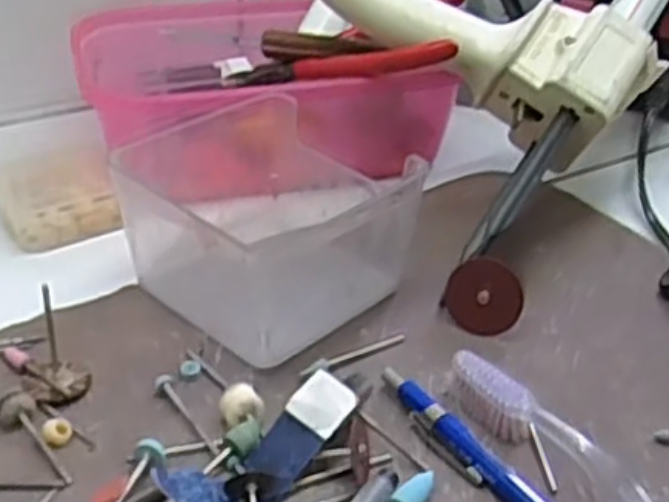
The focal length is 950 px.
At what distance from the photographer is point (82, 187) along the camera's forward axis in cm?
44.5

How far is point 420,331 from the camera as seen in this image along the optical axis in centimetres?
39.0

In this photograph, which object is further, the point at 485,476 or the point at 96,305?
the point at 96,305

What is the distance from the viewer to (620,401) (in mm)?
361

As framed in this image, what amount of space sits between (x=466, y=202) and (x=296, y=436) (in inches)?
7.83

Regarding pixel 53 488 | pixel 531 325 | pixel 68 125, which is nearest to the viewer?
pixel 53 488

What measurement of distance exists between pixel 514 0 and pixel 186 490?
11.67 inches

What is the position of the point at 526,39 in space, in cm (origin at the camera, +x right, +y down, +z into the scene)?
(8.7, -9.6, 42.8)

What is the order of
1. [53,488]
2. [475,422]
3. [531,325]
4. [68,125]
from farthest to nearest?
[68,125]
[531,325]
[475,422]
[53,488]

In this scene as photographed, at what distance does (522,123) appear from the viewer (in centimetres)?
45.0

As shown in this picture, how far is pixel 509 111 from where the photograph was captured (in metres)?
0.445

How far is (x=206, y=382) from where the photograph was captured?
14.17 inches

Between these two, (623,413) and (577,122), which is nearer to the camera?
(623,413)

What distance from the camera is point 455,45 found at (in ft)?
1.412

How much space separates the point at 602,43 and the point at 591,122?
1.52 inches

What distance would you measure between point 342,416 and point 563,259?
0.158 metres

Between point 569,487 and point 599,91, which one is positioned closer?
point 569,487

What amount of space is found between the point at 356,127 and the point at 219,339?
0.509 feet

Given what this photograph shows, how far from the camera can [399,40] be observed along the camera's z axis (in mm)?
441

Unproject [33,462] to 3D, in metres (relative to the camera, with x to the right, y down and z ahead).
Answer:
(-0.102, 0.071, 0.324)

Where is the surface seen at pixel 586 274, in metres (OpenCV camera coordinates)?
(0.114, 0.011, 0.423)

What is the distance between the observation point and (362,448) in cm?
31.6

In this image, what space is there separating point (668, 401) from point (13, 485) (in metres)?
0.241
